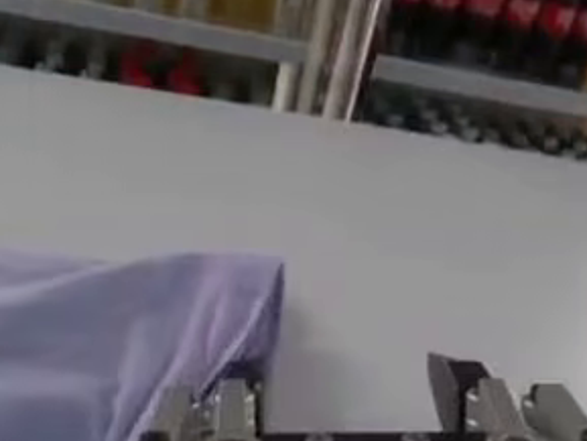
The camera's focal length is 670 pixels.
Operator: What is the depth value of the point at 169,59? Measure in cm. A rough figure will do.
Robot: Maybe 123 cm.
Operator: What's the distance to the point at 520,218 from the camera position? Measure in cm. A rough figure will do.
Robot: Roughly 50 cm.
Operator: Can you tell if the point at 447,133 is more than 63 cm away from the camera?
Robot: Yes
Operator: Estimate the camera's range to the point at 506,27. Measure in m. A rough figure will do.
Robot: It's 1.13 m away.
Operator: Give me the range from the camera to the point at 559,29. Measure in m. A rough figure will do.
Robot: Around 1.14 m.
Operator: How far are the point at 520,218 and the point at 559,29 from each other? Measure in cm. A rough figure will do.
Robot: It comes to 77 cm.
